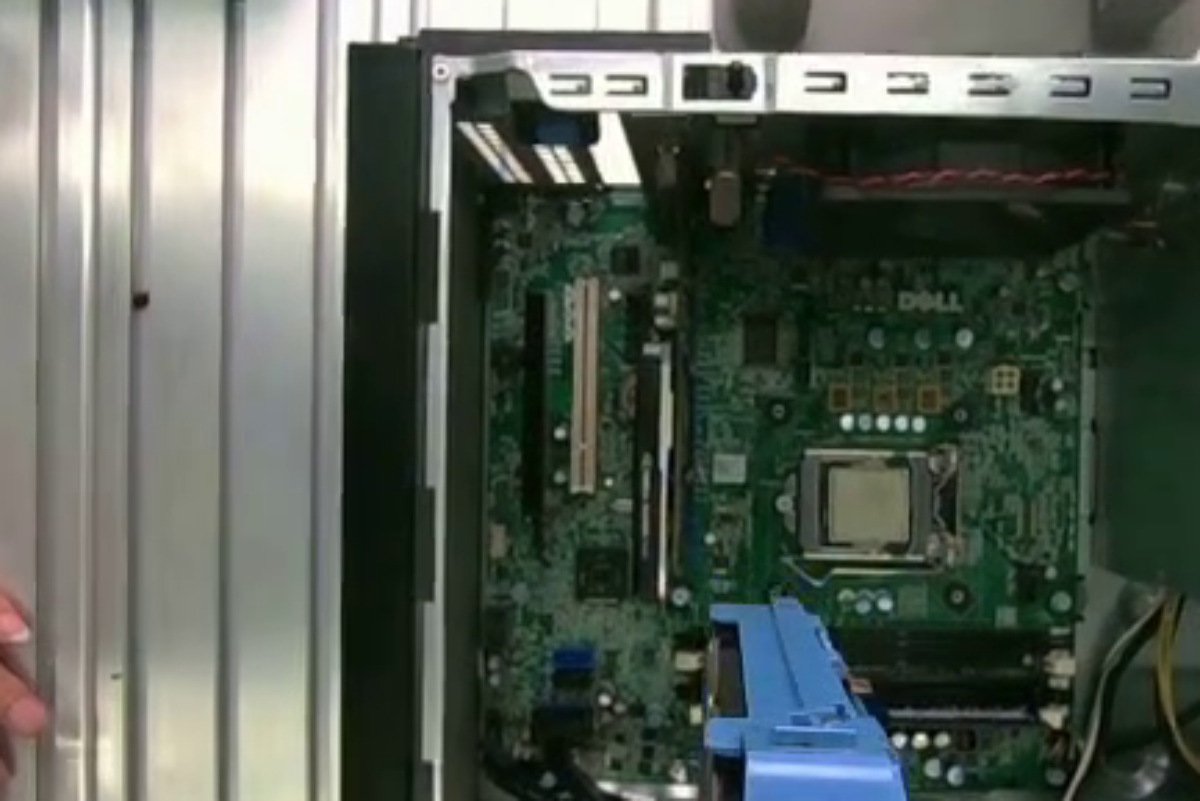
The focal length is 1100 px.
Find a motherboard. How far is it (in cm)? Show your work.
Location: (735, 419)
Edges: (490, 484), (1080, 498)
Size in pixels = sqrt((1080 - 490)^2 + (498 - 484)^2) = 590 px
True size ≈ 24.6 cm
Distance from the camera = focal length * true size / size in pixels = 1100 * 24.6 / 590 = 45.9 cm
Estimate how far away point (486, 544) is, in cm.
45.6
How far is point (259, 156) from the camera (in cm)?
47.5
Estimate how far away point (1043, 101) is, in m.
0.296
